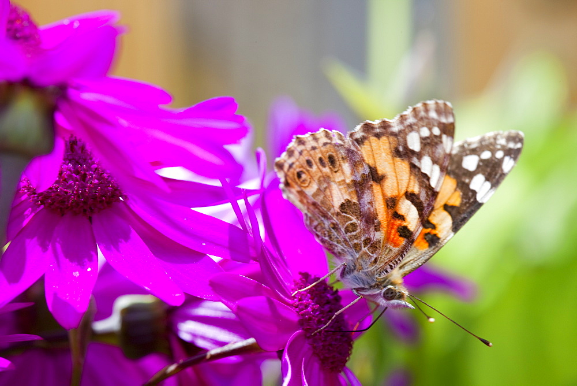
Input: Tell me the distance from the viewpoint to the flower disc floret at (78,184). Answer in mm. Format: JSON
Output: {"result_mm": 115}
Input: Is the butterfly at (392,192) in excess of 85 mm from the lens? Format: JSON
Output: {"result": true}
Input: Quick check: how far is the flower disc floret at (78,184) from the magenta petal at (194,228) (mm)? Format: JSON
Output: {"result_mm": 17}
